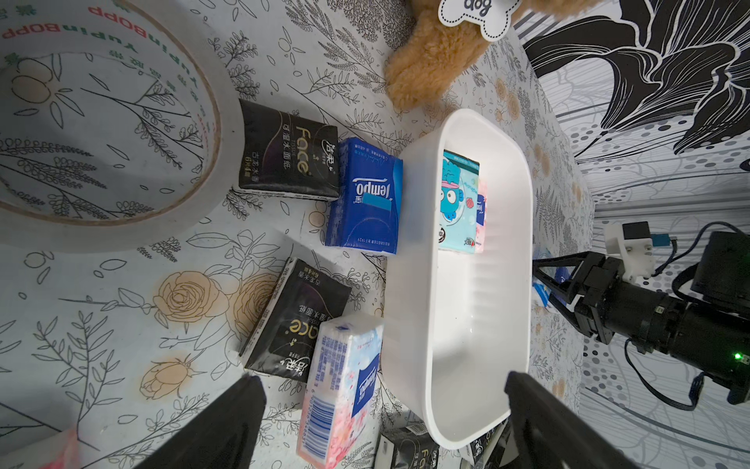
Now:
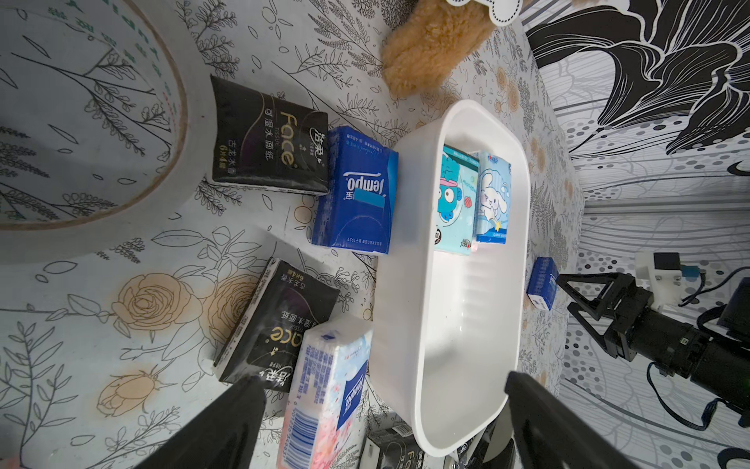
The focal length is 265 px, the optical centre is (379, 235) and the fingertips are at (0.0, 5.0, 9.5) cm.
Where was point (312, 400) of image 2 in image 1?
[328, 387]
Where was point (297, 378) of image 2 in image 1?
[314, 367]
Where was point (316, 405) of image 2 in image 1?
[332, 392]
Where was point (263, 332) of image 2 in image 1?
[283, 323]
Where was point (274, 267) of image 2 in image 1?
[291, 265]
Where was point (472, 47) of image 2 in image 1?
[468, 61]
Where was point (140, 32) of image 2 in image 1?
[183, 65]
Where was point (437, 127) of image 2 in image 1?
[437, 134]
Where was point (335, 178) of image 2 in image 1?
[345, 184]
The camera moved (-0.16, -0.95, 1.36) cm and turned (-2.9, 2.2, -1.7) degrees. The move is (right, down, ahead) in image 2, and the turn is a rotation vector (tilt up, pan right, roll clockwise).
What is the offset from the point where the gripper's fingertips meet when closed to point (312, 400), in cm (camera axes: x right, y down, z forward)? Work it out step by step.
Match in image 1: (328, 387)
Lens distortion: small
Corrected for the turn = (328, 387) rotated by (2.9, -2.2, 1.7) degrees = (315, 369)
Shift in y = 369 - 400 = -31 px
Pixels from centre = 369 - 235 = 134 px
Depth = (focal length × move down - pixels from centre × move ahead) / shift = (265 × (-0.95) - 134 × 1.36) / (-31) = (-251.75 - 182.24) / (-31) = -433.99 / (-31) = 14.0 cm
Right of the camera ≈ -3.6 cm
Down from the camera ≈ 8.2 cm
From the fingertips = (right, down, depth) - fingertips = (-3.6, 8.2, 14.0) - (0.0, 5.0, 9.5) = (-3.6, 3.2, 4.5) cm
Would closing now pinch that exact spot? no
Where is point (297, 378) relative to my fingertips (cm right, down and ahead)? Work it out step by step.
Match in image 1: (314, 367)
Lens distortion: small
Corrected for the turn = (314, 367) rotated by (2.9, -2.2, 1.7) degrees = (301, 350)
Shift in y = 350 - 378 = -28 px
Pixels from centre = 350 - 235 = 115 px
Depth = (focal length × move down - pixels from centre × move ahead) / shift = (265 × (-0.95) - 115 × 1.36) / (-28) = (-251.75 - 156.4) / (-28) = -408.15 / (-28) = 14.6 cm
Right of the camera ≈ -4.5 cm
Down from the camera ≈ 7.4 cm
From the fingertips = (right, down, depth) - fingertips = (-4.5, 7.4, 14.6) - (0.0, 5.0, 9.5) = (-4.5, 2.4, 5.1) cm
Would closing now pinch that exact spot? no
